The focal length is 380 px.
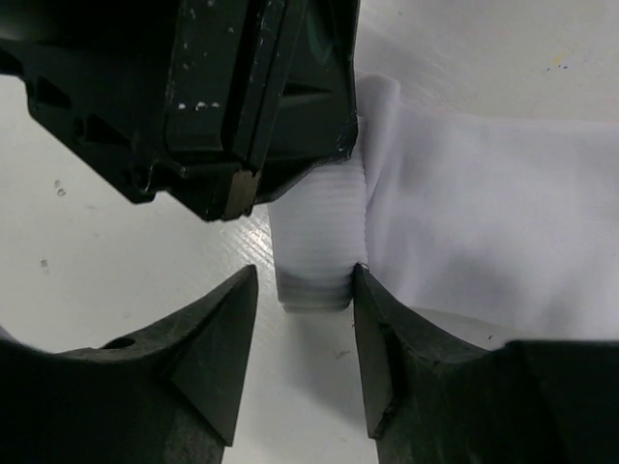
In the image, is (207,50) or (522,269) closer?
(207,50)

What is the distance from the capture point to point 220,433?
94 millimetres

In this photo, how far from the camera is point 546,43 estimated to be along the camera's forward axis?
14.8 cm

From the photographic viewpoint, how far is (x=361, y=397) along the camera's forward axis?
16.7 centimetres

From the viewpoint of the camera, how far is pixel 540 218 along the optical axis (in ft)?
0.493

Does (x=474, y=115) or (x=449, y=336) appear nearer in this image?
(x=449, y=336)

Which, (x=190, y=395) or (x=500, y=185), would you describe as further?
(x=500, y=185)

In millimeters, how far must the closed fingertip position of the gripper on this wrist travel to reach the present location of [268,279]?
30

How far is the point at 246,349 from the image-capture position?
124 mm

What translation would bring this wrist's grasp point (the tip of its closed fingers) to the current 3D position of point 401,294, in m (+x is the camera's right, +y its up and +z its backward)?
(0.041, -0.009, -0.012)

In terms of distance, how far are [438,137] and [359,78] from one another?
42 mm

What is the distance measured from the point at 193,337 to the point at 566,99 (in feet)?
0.521

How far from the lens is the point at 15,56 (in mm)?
79

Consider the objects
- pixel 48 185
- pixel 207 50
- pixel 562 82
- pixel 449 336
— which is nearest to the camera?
pixel 207 50

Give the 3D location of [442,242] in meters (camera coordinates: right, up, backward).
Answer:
(0.052, -0.005, -0.158)

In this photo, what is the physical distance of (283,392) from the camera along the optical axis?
17.4 centimetres

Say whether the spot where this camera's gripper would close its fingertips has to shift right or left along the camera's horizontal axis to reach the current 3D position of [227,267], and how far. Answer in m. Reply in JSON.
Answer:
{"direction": "left", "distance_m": 0.037}

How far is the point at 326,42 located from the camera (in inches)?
3.87

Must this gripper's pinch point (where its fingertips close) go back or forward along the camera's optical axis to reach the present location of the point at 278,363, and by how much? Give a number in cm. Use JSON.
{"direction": "forward", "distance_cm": 2.5}

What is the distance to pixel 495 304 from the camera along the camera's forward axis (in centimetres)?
15.4

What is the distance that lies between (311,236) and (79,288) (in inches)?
5.20

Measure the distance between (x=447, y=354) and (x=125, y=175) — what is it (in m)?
0.070

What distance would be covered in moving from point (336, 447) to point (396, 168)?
4.97 inches

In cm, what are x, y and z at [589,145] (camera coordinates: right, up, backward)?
(10.6, 3.3, -14.6)

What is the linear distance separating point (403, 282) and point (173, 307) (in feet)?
0.361

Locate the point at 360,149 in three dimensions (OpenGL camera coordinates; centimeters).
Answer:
(1.8, 3.3, -15.8)

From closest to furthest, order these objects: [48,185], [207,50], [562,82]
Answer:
[207,50] < [562,82] < [48,185]
